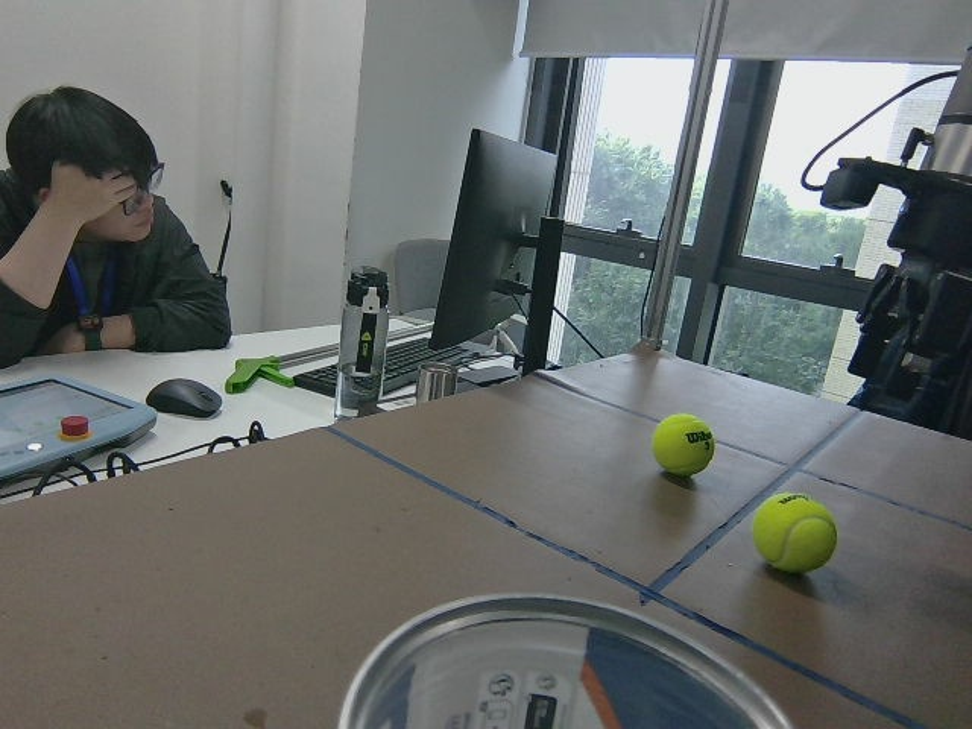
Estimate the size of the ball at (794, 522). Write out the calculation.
True size: about 6.5 cm
Edges: (794, 494), (794, 573)
Apparent size = 573 - 494 = 79 px
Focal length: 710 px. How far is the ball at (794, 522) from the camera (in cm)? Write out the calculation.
Depth = focal length * true size / apparent size = 710 * 6.5 / 79 = 58.4 cm
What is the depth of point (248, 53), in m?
2.367
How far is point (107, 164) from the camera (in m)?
1.125
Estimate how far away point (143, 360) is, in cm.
122.9
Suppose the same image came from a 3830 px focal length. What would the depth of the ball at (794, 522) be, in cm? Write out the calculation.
Depth = focal length * true size / apparent size = 3830 * 6.5 / 79 = 315.1 cm
